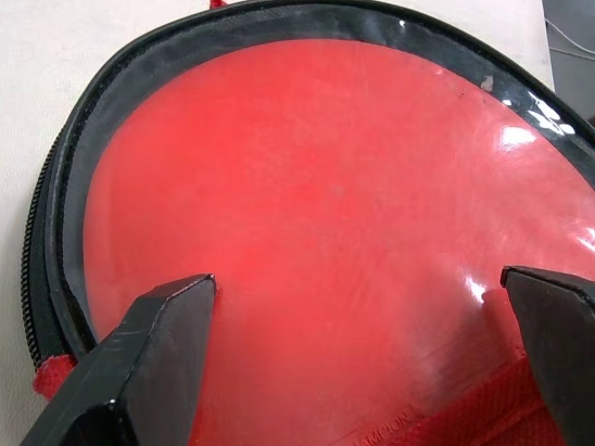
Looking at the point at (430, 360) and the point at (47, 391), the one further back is the point at (430, 360).
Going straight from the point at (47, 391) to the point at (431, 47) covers 6.6 inches.
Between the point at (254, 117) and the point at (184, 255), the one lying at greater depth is the point at (254, 117).
